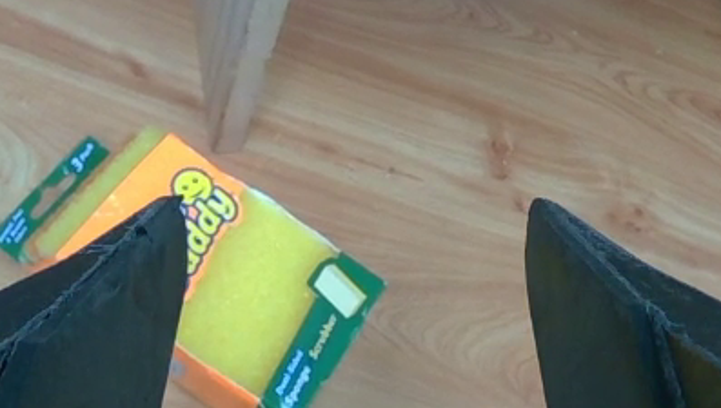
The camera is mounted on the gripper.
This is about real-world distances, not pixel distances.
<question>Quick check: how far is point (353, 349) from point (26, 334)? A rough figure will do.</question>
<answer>From point (353, 349) to point (26, 334) it is 31 centimeters.</answer>
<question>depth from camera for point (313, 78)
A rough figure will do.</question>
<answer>As far as I can tell, point (313, 78) is 44 centimeters from the camera.</answer>
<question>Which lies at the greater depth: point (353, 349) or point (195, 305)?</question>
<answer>Seen from the camera, of point (353, 349) and point (195, 305) the further one is point (353, 349).</answer>
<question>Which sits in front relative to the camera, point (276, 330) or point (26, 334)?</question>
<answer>Measured from the camera, the closer of point (276, 330) and point (26, 334) is point (26, 334).</answer>
